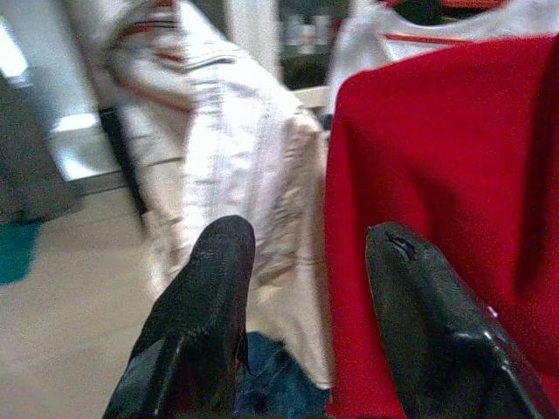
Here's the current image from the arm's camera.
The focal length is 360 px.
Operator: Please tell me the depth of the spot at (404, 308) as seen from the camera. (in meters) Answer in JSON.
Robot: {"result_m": 0.072}
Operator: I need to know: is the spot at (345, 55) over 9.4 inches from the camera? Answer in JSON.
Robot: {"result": true}
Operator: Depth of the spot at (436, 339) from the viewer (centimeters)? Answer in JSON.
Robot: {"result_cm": 6.1}
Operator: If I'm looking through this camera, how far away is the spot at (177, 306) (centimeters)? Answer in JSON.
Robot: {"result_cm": 6.4}
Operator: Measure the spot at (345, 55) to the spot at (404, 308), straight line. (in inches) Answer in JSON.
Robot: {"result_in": 20.4}
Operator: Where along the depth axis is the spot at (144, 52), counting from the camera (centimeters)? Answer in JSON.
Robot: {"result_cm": 31.4}
